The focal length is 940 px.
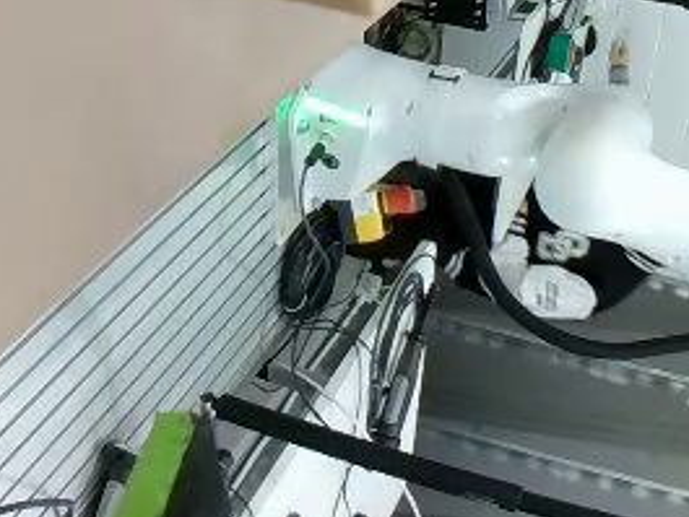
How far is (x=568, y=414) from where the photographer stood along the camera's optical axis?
3.608 meters

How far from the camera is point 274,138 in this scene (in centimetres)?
102.7

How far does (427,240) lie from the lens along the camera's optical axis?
4.640 ft

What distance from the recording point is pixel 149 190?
1.784ft

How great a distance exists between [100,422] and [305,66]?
384 mm

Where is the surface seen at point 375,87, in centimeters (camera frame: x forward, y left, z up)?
(101.3, -3.3, 18.6)

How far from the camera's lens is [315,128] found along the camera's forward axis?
3.403 feet

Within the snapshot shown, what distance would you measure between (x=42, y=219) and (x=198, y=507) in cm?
35.0

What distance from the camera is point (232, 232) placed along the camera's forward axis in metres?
1.010

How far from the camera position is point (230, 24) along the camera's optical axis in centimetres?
57.3

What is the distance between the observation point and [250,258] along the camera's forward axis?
106.7cm

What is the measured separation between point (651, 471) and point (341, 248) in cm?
254.1

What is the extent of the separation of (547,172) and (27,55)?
671 millimetres

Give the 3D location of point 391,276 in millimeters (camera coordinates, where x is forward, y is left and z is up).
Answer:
(1365, -67, -27)

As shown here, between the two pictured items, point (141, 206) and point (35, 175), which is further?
point (141, 206)

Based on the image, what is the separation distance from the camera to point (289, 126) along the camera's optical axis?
3.380 feet

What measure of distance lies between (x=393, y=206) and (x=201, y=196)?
0.389 m

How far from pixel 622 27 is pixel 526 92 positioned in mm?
2429

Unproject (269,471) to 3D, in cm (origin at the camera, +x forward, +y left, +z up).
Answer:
(105.9, 8.7, -24.4)
